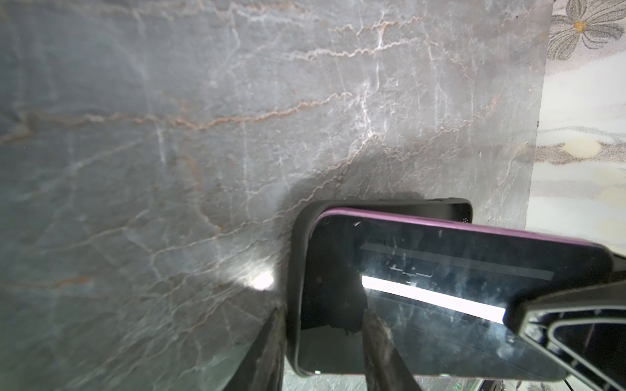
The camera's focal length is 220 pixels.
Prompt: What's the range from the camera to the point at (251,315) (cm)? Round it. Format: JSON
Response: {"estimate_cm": 9}

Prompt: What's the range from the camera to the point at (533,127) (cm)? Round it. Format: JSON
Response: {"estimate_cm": 36}

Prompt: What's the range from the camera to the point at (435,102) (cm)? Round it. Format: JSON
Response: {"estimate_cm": 16}

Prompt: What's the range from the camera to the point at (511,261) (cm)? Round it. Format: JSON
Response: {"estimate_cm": 10}

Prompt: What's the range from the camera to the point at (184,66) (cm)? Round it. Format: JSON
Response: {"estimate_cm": 7}

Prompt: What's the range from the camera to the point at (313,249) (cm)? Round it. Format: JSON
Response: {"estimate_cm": 9}

